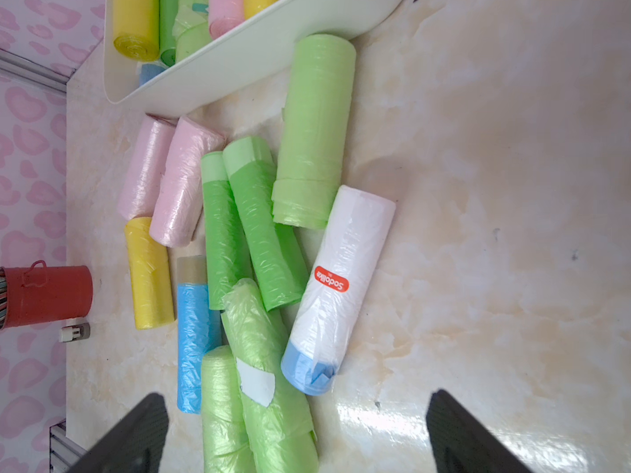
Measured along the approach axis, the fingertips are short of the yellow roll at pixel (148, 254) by 259mm.
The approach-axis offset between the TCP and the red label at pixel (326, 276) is 118mm.
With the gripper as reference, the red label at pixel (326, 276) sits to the right.
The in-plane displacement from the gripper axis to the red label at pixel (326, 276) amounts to 24mm right and 29mm down.
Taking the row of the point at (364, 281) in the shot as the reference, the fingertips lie below it.
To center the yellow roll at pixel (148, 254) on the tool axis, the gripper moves 179mm left and 92mm down.
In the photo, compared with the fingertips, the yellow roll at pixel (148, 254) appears higher.
